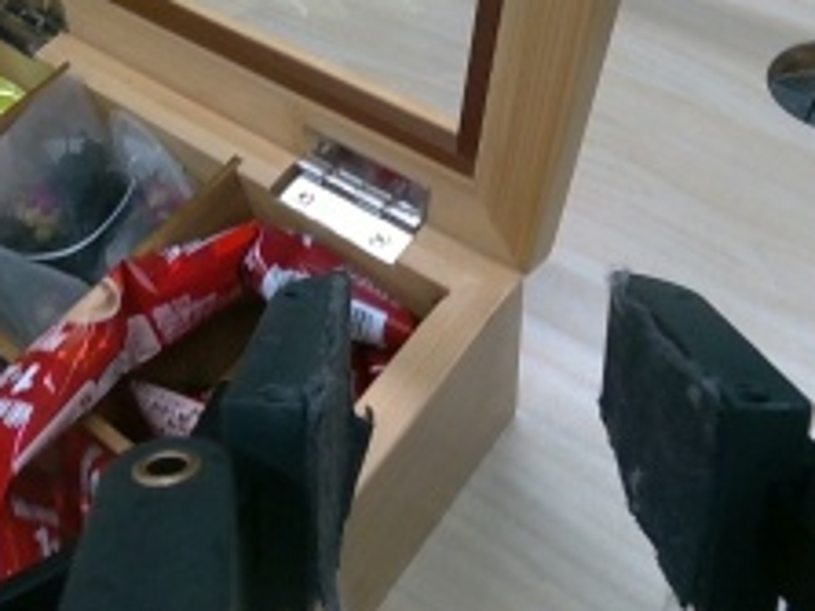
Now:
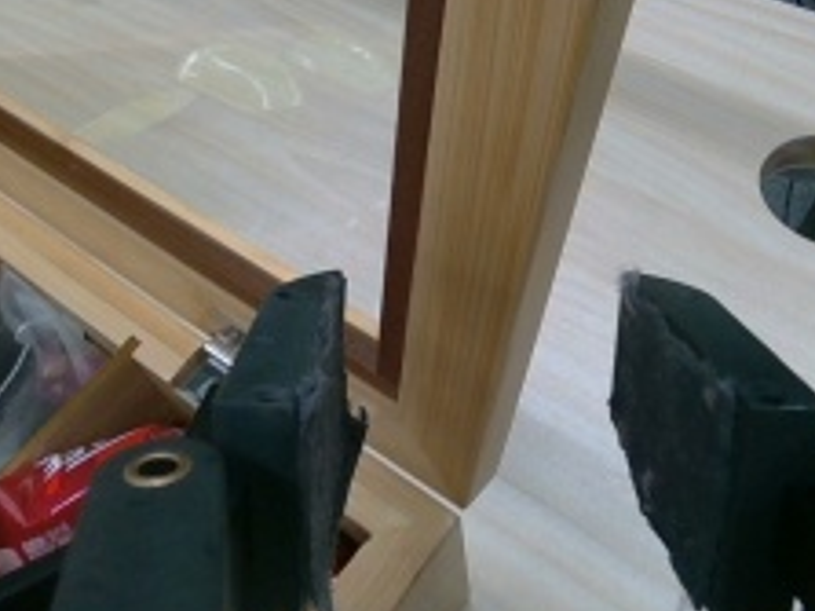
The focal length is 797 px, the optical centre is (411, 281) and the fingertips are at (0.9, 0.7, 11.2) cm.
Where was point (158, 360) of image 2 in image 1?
[259, 172]
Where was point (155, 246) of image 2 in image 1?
[255, 75]
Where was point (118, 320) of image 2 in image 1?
[222, 144]
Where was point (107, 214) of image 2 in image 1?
[212, 52]
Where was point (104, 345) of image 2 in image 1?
[207, 169]
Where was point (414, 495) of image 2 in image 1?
[484, 266]
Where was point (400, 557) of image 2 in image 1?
[473, 306]
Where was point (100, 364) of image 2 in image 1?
[200, 189]
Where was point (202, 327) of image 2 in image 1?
[295, 151]
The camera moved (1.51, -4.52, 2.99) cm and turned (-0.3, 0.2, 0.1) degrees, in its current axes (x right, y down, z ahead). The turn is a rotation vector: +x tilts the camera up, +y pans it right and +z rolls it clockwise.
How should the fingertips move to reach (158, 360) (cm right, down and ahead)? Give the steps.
Match in image 1: (259, 172)
Lens distortion: small
Corrected for the turn = (259, 172) rotated by (0.3, -0.2, -0.1) degrees = (256, 168)
Shift in y = 168 - 360 = -192 px
Pixels from centre = 168 - 281 = -113 px
Depth = (focal length * move down - pixels from centre * move ahead) / shift = (797 * (-4.52) - (-113) * 2.99) / (-192) = (-3602.44 - (-337.87)) / (-192) = -3264.57 / (-192) = 17.0 cm
Right of the camera = (x - centre x) * depth / focal length = (158 - 411) * 17.0 / 797 = -5.4 cm
Down from the camera = (y - centre y) * depth / focal length = (360 - 281) * 17.0 / 797 = 1.7 cm
Offset = (right, down, depth) - fingertips = (-5.4, 1.7, 17.0) - (0.9, 0.7, 11.2) = (-6.3, 1.0, 5.8) cm
Between the fingers? no
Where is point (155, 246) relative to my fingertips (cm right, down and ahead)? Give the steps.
Match in image 1: (255, 75)
Lens distortion: small
Corrected for the turn = (255, 75) rotated by (0.3, -0.2, -0.1) degrees = (252, 71)
Shift in y = 71 - 246 = -175 px
Pixels from centre = 71 - 281 = -210 px
Depth = (focal length * move down - pixels from centre * move ahead) / shift = (797 * (-4.52) - (-210) * 2.99) / (-175) = (-3602.44 - (-627.9)) / (-175) = -2974.54 / (-175) = 17.0 cm
Right of the camera = (x - centre x) * depth / focal length = (155 - 411) * 17.0 / 797 = -5.5 cm
Down from the camera = (y - centre y) * depth / focal length = (246 - 281) * 17.0 / 797 = -0.7 cm
Offset = (right, down, depth) - fingertips = (-5.5, -0.7, 17.0) - (0.9, 0.7, 11.2) = (-6.4, -1.4, 5.8) cm
Between the fingers? no
